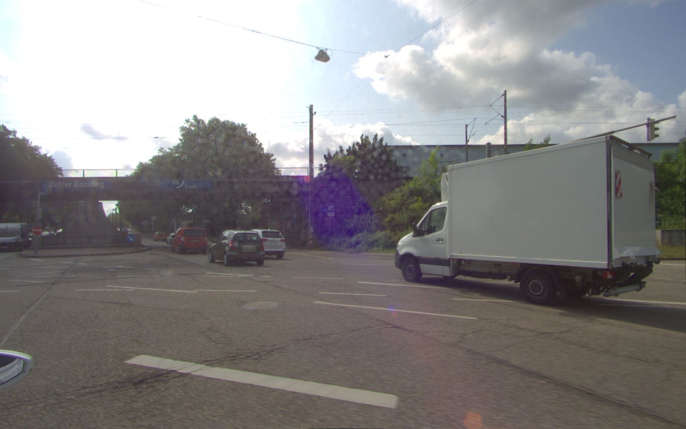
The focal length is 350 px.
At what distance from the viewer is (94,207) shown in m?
35.4

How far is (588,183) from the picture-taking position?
20.8 feet

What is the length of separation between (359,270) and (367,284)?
4834 millimetres

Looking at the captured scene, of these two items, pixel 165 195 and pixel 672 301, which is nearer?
pixel 672 301

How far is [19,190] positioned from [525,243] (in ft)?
153

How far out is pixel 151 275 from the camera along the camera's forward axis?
522 inches

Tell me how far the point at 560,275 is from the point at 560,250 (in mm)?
876

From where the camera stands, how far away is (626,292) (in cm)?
717

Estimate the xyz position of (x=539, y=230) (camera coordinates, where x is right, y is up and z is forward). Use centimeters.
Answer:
(393, -17, 703)

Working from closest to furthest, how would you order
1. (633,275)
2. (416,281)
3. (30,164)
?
(633,275), (416,281), (30,164)

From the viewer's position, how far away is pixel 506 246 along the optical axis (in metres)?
7.55

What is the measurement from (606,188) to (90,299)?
36.2ft

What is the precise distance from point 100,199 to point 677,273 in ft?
156

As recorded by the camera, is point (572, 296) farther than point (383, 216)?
No

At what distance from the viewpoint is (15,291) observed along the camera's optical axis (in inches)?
383

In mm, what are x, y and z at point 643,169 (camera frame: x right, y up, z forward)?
(6461, 1061, 7559)

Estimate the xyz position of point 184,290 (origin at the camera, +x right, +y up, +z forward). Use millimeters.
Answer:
(-4164, -1751, 9222)

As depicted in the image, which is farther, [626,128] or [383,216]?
[383,216]

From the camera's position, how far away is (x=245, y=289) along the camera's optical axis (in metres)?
9.20

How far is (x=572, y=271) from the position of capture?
6532 millimetres

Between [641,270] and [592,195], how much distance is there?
2.23 metres

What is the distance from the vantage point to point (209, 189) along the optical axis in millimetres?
35304

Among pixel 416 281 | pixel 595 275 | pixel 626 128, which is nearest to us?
pixel 595 275
